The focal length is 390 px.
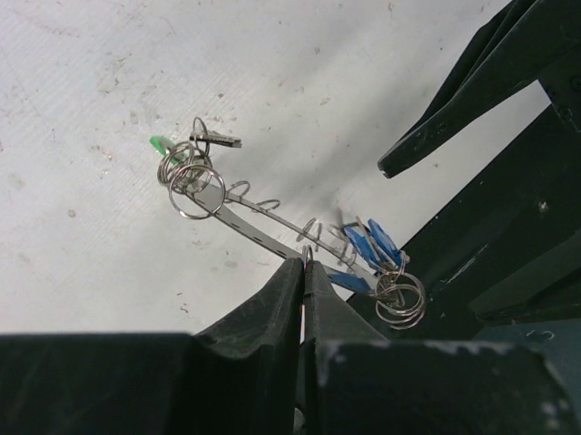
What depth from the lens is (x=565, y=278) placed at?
0.15 metres

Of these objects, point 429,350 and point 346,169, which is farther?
point 346,169

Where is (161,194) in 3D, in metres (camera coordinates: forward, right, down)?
(0.360, -0.115, -0.021)

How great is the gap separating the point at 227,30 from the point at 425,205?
243 mm

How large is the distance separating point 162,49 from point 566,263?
0.33m

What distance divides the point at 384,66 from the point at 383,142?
69mm

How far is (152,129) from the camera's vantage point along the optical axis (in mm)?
350

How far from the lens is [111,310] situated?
37.4cm

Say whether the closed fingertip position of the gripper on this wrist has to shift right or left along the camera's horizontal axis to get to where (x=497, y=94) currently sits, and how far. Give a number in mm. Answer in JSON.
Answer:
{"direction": "right", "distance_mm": 63}

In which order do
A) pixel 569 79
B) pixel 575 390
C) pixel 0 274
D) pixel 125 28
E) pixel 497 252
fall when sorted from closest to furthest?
pixel 569 79, pixel 125 28, pixel 0 274, pixel 497 252, pixel 575 390

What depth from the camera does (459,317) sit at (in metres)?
0.41

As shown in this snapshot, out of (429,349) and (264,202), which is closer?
(429,349)

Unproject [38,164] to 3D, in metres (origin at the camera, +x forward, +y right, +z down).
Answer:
(0.347, -0.213, -0.045)

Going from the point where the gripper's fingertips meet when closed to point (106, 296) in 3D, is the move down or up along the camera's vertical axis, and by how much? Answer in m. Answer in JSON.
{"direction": "down", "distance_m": 0.054}

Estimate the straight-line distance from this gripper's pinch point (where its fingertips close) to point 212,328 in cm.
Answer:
6.8

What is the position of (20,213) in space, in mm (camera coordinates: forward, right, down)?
(353, -232, -3)

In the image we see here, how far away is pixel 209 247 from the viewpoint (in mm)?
372

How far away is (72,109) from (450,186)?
350 mm

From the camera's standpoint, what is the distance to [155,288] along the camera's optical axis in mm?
374

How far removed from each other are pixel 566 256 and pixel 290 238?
248 mm

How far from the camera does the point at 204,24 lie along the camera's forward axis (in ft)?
1.11

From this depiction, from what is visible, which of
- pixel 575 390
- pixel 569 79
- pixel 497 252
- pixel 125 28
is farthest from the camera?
pixel 575 390

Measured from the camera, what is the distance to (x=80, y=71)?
0.34 metres

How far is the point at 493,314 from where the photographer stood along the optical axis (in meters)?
0.15

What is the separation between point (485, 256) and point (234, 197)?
0.26 metres

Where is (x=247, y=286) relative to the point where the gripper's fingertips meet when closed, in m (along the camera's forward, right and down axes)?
(0.232, -0.046, 0.048)
